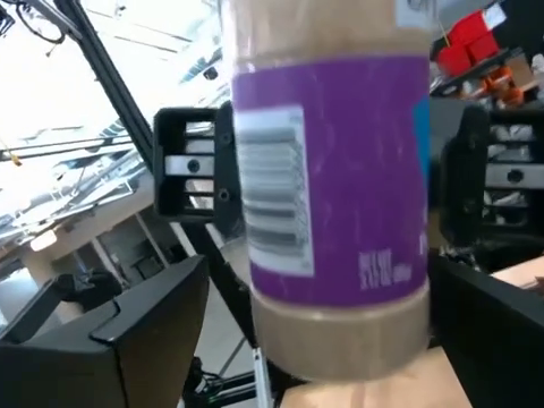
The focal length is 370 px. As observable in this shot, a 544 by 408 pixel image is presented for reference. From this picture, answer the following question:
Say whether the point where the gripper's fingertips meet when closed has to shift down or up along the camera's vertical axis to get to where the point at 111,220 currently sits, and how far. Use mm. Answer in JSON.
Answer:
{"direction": "down", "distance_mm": 197}

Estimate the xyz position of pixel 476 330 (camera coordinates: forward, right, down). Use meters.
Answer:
(0.079, 0.045, 0.028)

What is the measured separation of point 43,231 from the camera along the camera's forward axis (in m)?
4.668

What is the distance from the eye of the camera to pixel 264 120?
0.247 feet

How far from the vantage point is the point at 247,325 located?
75.1 centimetres

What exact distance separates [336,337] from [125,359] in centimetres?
4.2

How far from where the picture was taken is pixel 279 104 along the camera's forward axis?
0.073 metres

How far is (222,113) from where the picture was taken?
16.0 cm

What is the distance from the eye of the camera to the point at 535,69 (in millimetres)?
1997

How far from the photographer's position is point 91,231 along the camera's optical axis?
4788mm

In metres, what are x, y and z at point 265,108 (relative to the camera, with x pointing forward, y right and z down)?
(0.075, -0.001, -0.019)

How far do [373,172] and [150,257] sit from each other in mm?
5195

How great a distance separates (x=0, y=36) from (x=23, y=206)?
105.65 inches

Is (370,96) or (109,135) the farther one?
(109,135)

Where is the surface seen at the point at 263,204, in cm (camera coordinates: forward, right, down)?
(8.1, -0.2, 0.0)

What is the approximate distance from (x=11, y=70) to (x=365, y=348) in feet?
12.562

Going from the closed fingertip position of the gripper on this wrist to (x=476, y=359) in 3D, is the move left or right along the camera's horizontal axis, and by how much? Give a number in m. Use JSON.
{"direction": "right", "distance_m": 0.033}

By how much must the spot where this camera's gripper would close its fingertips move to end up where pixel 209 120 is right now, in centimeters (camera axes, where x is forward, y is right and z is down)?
(6.8, -4.2, -5.9)

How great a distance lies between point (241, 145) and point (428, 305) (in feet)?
0.197

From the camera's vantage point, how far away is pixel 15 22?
244.5 centimetres

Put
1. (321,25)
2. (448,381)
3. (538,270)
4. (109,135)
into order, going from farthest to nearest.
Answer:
1. (109,135)
2. (538,270)
3. (448,381)
4. (321,25)

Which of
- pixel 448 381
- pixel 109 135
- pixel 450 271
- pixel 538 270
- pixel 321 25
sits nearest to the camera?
pixel 321 25

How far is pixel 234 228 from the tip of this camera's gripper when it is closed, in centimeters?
6.3

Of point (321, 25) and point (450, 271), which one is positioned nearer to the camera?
point (321, 25)

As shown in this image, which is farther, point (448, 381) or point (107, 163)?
point (107, 163)

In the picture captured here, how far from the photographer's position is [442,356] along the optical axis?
61.7 cm

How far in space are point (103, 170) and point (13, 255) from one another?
1527mm
